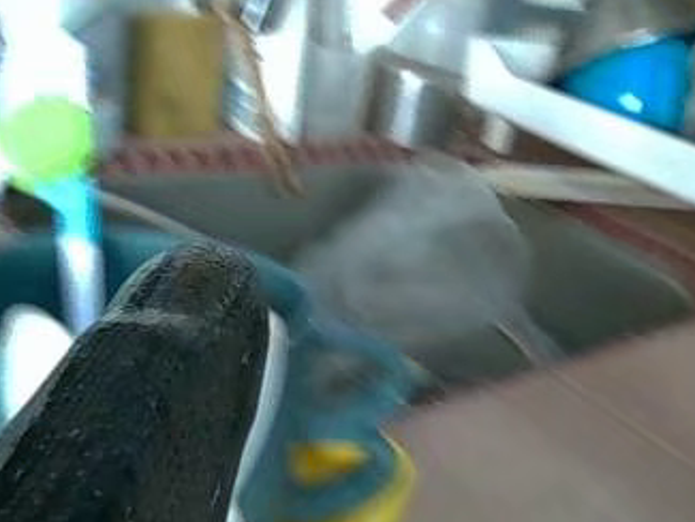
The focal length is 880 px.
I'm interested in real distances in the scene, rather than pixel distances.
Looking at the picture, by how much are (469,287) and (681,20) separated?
31.1 centimetres

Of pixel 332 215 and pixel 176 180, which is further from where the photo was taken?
pixel 332 215

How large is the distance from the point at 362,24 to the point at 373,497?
0.595 meters

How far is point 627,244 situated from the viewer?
2.130ft

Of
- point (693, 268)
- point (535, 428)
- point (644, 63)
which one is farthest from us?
point (644, 63)

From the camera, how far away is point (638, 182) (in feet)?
2.238

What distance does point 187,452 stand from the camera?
0.078 metres

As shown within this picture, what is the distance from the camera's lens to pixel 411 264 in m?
0.686

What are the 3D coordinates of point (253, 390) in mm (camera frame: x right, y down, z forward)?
(-11, 15, 105)

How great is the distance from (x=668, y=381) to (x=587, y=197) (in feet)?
0.900

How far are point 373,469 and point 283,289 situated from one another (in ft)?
0.193

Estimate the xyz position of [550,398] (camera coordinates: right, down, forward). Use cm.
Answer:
(9.6, 6.5, 40.3)

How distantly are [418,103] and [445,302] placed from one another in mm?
189

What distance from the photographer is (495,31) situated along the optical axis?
792 millimetres

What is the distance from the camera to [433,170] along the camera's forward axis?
712 mm

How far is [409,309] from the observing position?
66.3 cm

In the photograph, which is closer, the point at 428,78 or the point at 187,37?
the point at 187,37

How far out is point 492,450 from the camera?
35.9 centimetres

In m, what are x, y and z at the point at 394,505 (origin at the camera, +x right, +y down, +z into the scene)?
(0.013, 0.066, 0.237)

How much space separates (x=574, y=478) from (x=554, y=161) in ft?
1.447

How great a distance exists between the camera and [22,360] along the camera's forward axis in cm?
17.2

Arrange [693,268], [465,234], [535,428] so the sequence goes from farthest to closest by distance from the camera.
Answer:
[465,234]
[693,268]
[535,428]
